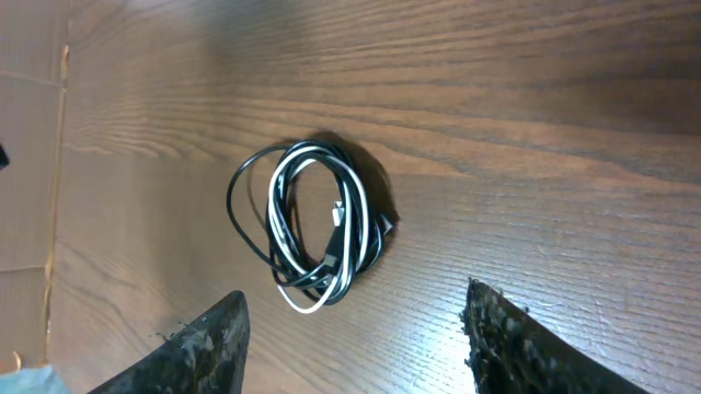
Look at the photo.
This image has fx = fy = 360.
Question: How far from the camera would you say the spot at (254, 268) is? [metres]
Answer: 0.335 m.

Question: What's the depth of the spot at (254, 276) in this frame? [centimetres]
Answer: 33.5 cm.

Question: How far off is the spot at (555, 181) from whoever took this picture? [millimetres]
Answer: 186 mm.

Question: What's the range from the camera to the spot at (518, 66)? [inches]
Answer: 7.8 in.

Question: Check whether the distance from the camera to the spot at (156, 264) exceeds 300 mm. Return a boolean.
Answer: True

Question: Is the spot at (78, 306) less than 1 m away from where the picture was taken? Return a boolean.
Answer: True

